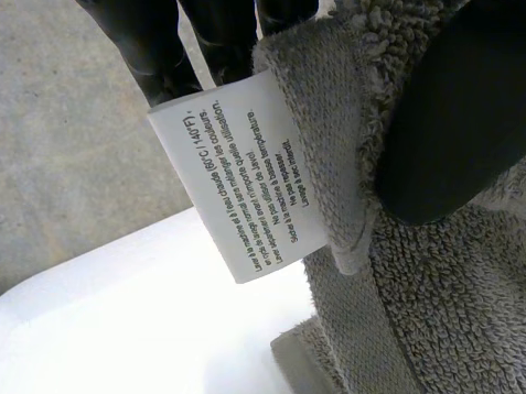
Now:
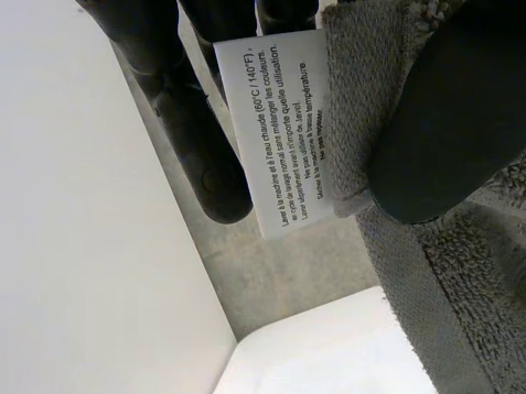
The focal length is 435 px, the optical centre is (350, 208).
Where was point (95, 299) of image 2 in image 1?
out of view
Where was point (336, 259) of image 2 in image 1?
[122, 187]
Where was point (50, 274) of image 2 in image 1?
out of view
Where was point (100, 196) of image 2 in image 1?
out of view
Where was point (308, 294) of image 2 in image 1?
[90, 231]
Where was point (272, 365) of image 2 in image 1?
[29, 321]
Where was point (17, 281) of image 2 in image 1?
out of view
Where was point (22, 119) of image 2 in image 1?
out of view
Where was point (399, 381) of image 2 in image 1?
[168, 317]
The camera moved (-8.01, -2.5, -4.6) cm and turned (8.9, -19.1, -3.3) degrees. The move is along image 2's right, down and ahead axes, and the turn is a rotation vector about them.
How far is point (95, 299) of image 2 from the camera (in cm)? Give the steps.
Match in image 1: out of view, so can't triangulate
Depth by eye ≈ 40.0 cm
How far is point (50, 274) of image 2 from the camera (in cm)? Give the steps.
Match in image 1: out of view, so can't triangulate
Depth by eye ≈ 35.7 cm
